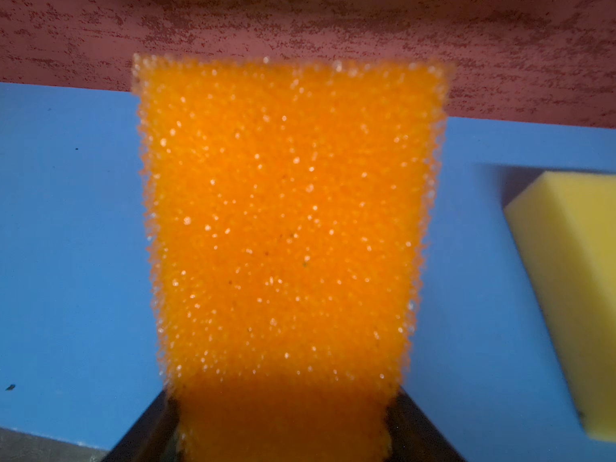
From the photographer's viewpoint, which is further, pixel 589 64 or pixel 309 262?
pixel 589 64

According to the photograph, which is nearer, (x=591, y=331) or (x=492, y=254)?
(x=591, y=331)

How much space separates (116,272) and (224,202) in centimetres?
10.7

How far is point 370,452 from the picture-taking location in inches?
3.16

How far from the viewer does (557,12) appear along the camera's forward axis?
289 millimetres

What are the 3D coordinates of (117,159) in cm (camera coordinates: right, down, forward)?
(-12.4, -4.3, 16.3)

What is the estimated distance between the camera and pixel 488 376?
124 millimetres

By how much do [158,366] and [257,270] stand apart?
0.08 meters

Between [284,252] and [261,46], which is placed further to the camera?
[261,46]

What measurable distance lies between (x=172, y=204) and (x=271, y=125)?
0.03 metres

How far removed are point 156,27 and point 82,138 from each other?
0.23 meters

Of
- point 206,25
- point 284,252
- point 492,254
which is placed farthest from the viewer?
point 206,25

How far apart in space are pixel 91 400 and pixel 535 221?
216 mm

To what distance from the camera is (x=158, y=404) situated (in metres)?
0.07

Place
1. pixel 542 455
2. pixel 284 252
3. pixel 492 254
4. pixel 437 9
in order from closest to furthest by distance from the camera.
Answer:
pixel 284 252, pixel 542 455, pixel 492 254, pixel 437 9

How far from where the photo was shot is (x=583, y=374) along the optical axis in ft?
0.39

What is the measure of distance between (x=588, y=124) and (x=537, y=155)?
0.31 metres

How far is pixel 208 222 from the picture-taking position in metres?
0.06

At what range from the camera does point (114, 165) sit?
0.530 ft

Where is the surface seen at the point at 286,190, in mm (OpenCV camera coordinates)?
(-5, -9, 63)

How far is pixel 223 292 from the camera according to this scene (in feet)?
0.22

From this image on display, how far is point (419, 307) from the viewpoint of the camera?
0.443 ft

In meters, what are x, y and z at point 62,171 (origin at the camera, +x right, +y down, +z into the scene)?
(-0.157, -0.036, 0.156)
